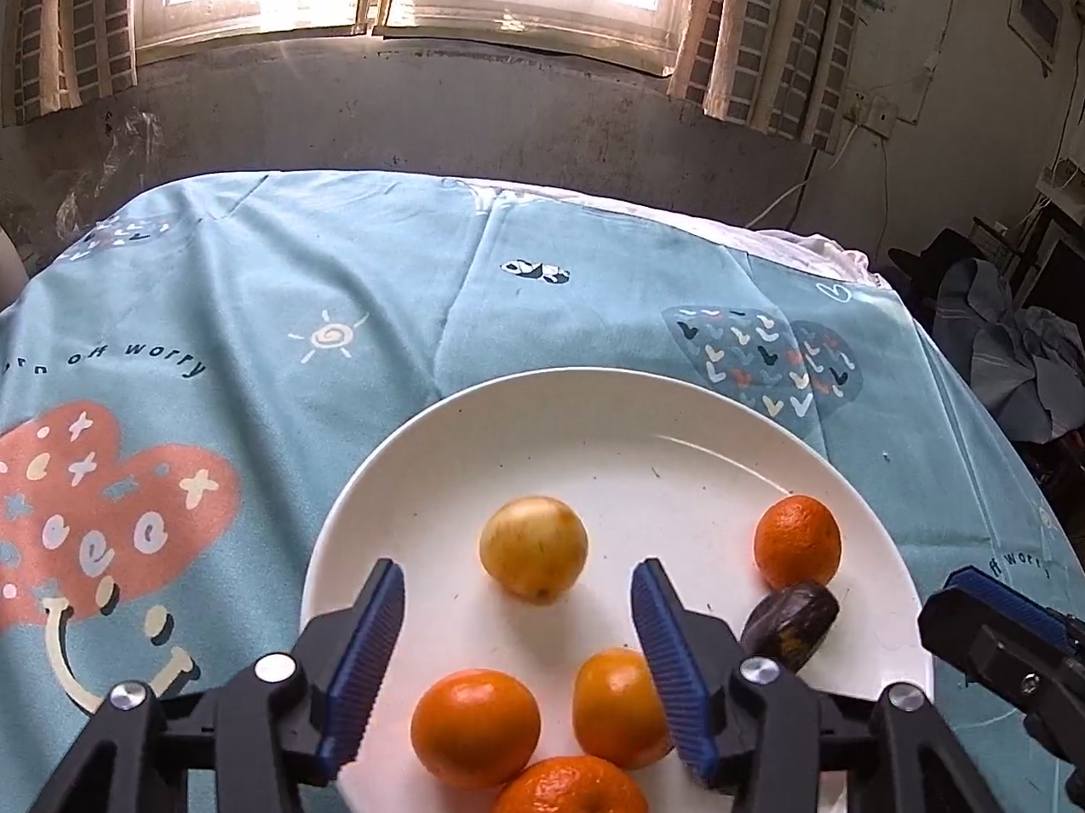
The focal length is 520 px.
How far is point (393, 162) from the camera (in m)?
0.88
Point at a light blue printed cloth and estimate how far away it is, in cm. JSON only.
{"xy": [163, 426], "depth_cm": 21.7}
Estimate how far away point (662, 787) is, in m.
0.15
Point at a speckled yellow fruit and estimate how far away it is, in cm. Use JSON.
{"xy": [531, 546], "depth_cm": 17.7}
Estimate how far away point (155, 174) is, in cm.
71.4
